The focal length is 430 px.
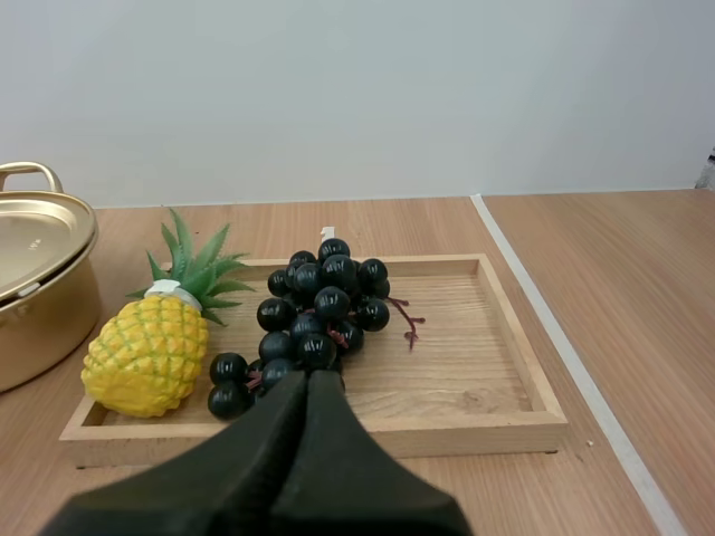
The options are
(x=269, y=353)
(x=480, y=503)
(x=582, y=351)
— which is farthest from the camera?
(x=582, y=351)

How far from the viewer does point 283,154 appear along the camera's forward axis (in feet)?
1.48

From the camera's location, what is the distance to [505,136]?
0.45 m

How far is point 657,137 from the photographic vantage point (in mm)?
457

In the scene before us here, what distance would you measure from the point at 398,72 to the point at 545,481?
0.36m

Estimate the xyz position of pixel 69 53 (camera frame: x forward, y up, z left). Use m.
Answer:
(0.386, 0.198, 0.261)

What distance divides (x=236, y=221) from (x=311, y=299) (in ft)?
0.71

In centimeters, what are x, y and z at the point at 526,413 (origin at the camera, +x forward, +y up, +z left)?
(22.7, -7.5, -8.8)

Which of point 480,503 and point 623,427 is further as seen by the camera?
point 623,427

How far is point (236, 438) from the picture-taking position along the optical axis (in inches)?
2.92

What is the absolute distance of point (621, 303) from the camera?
33.4 centimetres

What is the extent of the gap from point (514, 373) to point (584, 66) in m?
0.32

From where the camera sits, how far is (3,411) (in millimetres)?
261

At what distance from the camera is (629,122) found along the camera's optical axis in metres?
0.45

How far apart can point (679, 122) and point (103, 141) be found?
59.4cm

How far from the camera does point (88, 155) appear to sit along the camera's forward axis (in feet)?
1.45

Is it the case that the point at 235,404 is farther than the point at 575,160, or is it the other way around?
the point at 575,160

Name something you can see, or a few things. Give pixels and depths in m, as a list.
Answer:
- pineapple (158, 350): 0.221 m
- grapes (314, 316): 0.253 m
